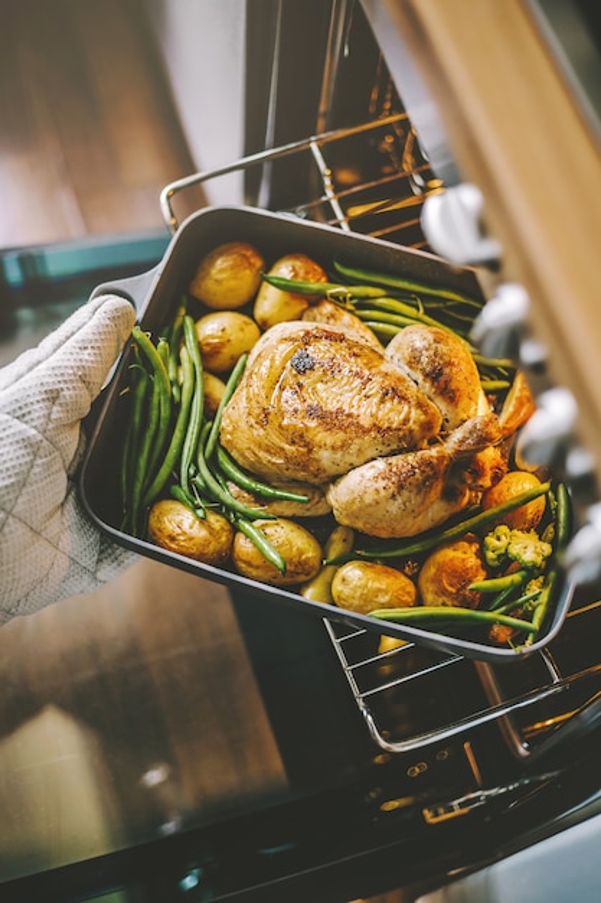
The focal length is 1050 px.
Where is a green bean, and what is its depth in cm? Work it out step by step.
Position in the image: (451, 531)
Edges: (327, 563), (549, 488)
Size in pixels = √((549 - 327)² + (563 - 488)²) = 234 px
Actual size ≈ 14.9 cm
Distance = focal length × actual size / size in pixels = 1050 × 14.9 / 234 = 66.9 cm
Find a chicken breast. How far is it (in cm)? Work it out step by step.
Position in the image: (322, 407)
Edges: (226, 407), (434, 404)
Size in pixels = √((434 - 226)² + (407 - 404)²) = 208 px
Actual size ≈ 12.8 cm
Distance = focal length × actual size / size in pixels = 1050 × 12.8 / 208 = 64.6 cm
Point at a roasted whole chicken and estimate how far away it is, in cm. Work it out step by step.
Position in the image: (368, 421)
Edges: (238, 387), (503, 462)
Size in pixels = √((503 - 238)² + (462 - 387)²) = 275 px
Actual size ≈ 17.1 cm
Distance = focal length × actual size / size in pixels = 1050 × 17.1 / 275 = 65.3 cm
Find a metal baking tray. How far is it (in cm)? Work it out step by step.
Position in the image: (166, 302)
Edges: (192, 215), (361, 626)
Size in pixels = √((361 - 192)² + (626 - 215)²) = 444 px
Actual size ≈ 30.3 cm
Distance = focal length × actual size / size in pixels = 1050 × 30.3 / 444 = 71.7 cm
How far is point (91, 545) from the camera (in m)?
0.687
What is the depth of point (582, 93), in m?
0.420
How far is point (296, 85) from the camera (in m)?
0.816
